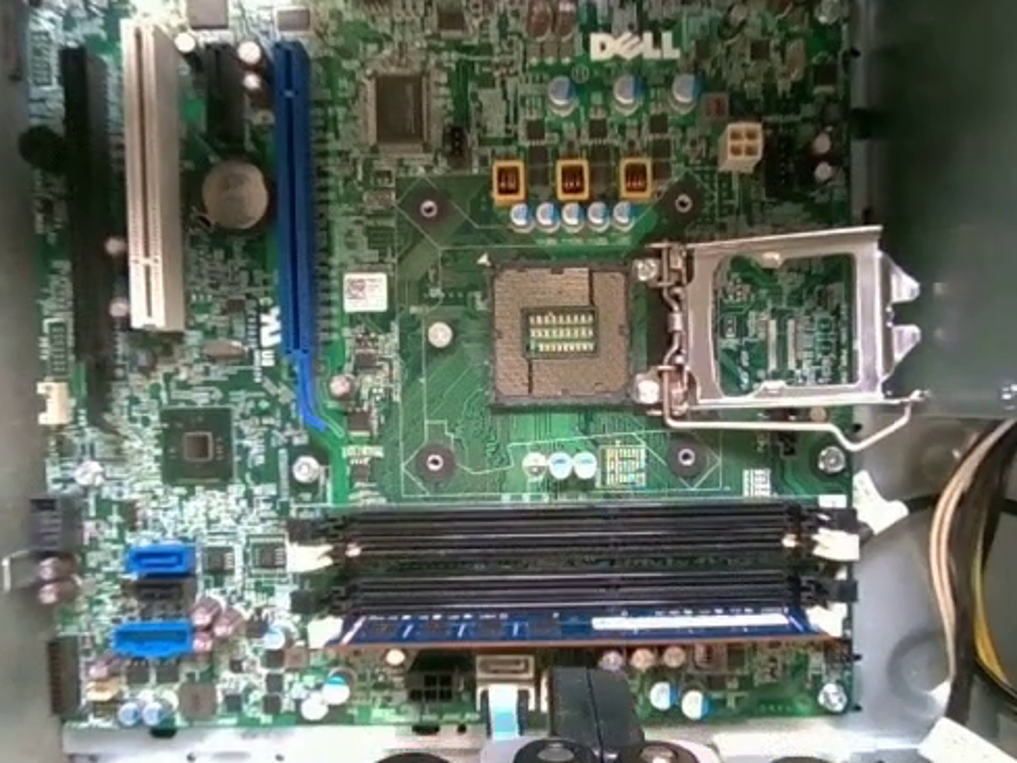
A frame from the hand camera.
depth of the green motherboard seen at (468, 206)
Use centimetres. 24.4
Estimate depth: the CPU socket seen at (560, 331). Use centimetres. 24.4
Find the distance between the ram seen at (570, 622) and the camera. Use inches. 9.2
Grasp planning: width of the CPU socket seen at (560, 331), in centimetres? 4.1
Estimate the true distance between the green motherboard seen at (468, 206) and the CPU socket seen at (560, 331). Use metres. 0.046
